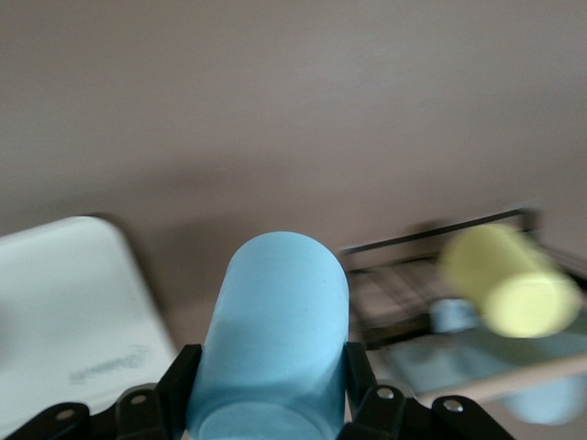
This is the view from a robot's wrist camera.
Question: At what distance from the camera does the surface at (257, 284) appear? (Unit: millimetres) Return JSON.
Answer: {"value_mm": 148}

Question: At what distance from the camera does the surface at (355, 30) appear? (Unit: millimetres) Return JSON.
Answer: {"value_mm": 347}

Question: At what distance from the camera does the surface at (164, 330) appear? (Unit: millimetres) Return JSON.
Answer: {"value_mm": 403}

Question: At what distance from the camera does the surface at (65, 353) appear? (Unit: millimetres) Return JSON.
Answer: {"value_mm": 391}

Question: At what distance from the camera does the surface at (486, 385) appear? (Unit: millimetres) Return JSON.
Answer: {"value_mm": 276}

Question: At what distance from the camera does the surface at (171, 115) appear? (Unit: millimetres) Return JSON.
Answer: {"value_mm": 344}

